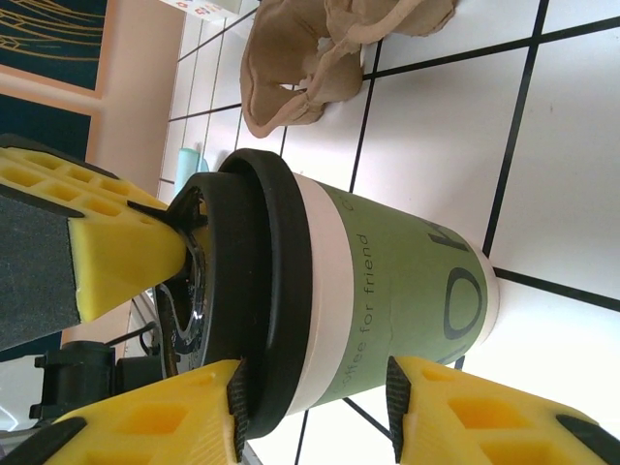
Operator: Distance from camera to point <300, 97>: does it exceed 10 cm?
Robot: yes
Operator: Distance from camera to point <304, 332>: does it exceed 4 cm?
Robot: yes
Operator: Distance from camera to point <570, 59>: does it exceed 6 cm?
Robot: yes
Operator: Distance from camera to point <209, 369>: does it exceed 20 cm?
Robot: no
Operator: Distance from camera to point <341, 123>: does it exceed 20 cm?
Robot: yes
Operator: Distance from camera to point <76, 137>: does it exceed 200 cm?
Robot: no
